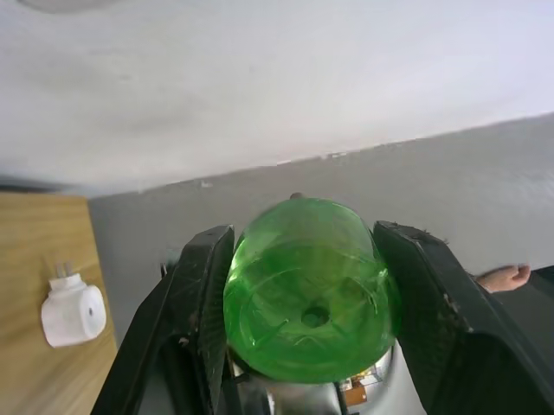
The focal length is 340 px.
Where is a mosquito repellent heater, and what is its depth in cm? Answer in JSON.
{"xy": [73, 311], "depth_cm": 34.9}
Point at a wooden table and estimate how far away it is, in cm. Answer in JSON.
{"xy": [34, 284], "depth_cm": 34.2}
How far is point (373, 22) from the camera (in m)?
0.200
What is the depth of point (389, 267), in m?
0.084
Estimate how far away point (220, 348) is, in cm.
7.8
